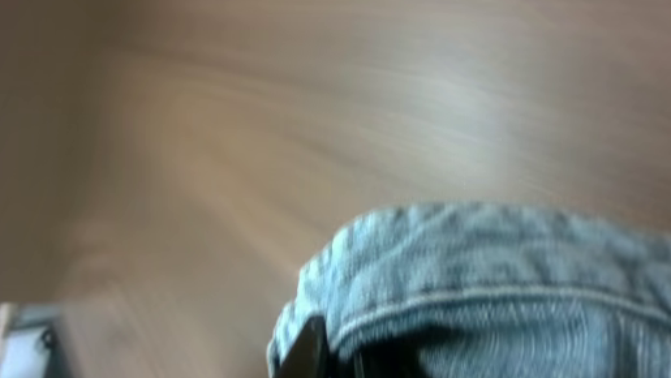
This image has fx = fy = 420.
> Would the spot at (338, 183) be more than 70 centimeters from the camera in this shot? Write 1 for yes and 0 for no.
0
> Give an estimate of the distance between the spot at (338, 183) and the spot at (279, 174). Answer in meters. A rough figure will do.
Approximately 0.07 meters
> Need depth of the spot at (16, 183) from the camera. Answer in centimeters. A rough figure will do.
Approximately 70 centimeters
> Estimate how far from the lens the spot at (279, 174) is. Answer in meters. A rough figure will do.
Approximately 0.35 meters
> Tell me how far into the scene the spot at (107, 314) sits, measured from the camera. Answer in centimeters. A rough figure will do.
Approximately 61 centimeters
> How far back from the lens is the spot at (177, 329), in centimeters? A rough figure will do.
Approximately 45 centimeters
